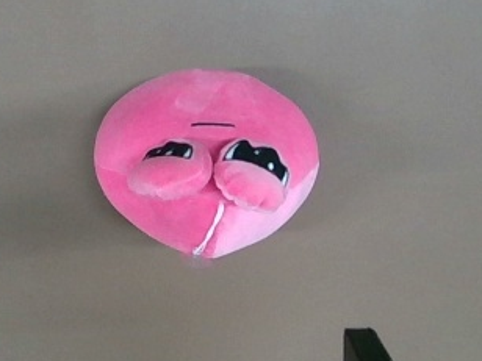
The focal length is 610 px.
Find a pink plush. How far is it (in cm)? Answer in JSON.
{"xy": [207, 158], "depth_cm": 42.9}
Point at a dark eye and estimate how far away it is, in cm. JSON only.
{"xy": [241, 150], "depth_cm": 43.4}
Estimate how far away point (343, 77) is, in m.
0.58
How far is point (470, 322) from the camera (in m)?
0.62
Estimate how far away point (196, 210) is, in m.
0.46
